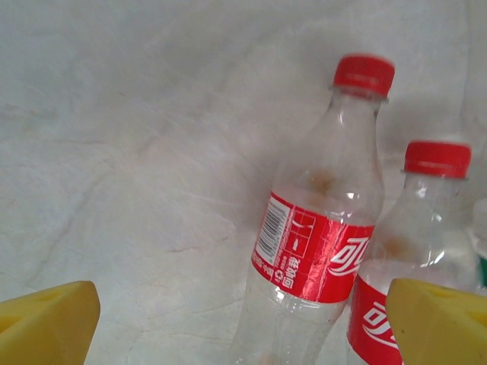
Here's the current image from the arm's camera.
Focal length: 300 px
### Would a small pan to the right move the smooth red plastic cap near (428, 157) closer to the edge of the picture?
no

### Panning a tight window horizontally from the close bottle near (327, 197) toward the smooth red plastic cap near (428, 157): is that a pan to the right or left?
right

